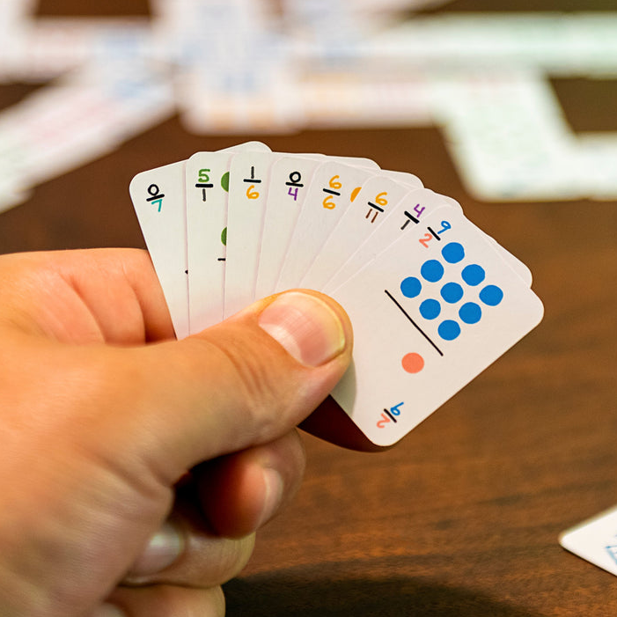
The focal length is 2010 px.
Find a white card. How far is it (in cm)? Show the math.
Location: (427, 323)
Opposite edges: (357, 424), (486, 237)
Size in pixels = √((486 - 357)² + (424 - 237)²) = 227 px
Actual size ≈ 6.0 cm
Distance from the camera = focal length · actual size / size in pixels = 2010 · 6.0 / 227 = 53.1 cm
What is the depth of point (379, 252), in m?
0.532
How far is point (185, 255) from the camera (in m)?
0.532
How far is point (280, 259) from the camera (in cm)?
53.3
